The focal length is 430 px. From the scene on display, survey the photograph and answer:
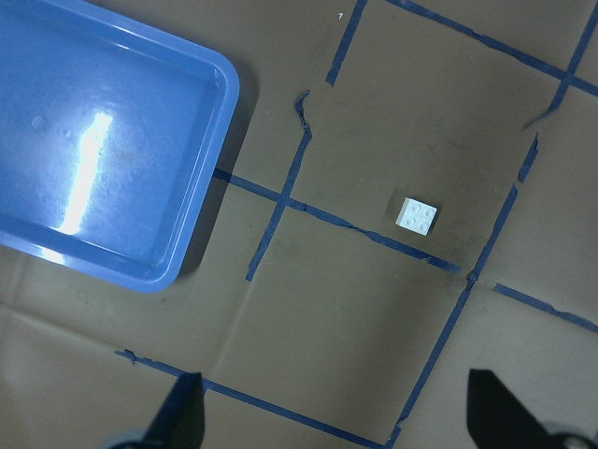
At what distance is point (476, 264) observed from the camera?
49.9cm

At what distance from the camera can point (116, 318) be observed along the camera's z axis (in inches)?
19.87

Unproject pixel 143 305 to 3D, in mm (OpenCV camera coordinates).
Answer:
(-182, 93, 502)

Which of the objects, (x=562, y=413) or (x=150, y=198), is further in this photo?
(x=562, y=413)

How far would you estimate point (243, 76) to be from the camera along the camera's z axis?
0.463m

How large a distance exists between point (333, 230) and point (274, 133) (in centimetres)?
12.6

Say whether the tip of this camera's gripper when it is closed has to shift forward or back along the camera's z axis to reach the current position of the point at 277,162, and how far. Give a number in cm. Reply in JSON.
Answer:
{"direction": "forward", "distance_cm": 31.8}

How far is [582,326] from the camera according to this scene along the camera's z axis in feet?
1.681

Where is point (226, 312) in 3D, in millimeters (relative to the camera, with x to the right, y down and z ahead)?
(-86, 102, 505)

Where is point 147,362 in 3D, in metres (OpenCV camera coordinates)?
(-0.182, 0.163, 0.513)

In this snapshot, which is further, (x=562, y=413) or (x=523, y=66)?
(x=562, y=413)

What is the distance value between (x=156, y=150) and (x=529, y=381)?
513 mm

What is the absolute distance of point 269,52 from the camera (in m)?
0.459

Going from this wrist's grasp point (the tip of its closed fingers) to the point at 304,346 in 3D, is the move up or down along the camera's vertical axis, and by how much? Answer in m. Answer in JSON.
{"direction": "down", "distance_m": 0.086}

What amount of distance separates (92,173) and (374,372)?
395mm

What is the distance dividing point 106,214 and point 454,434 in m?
0.489

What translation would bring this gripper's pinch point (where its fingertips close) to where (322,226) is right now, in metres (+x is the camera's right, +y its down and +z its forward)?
(0.013, -0.055, 0.330)

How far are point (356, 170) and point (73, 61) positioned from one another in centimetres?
32.4

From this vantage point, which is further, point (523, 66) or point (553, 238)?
point (553, 238)

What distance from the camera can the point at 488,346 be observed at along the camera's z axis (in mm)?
515

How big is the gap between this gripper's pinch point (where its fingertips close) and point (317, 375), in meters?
0.379

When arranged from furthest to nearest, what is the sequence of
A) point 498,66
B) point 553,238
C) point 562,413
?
1. point 562,413
2. point 553,238
3. point 498,66

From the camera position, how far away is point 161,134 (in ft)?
1.547

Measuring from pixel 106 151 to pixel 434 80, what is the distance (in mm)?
363

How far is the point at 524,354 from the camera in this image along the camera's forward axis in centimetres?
51.7

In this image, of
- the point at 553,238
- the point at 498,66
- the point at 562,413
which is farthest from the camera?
the point at 562,413

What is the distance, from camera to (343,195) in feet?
1.589
